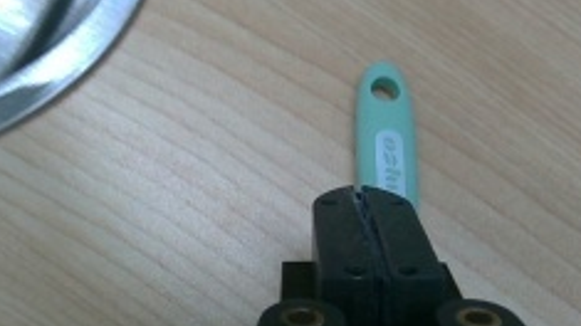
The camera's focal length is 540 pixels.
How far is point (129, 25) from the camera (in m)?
0.144
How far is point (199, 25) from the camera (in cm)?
14.6
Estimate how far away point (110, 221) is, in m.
0.127
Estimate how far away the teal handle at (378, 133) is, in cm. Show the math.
Real size ≈ 1.5 cm
Endpoints: (357, 135), (414, 132)
Apparent size = √((414 − 357)² + (135 − 132)²) = 57 px
Distance = focal length × real size ÷ apparent size = 540 × 1.5 ÷ 57 = 14.2 cm
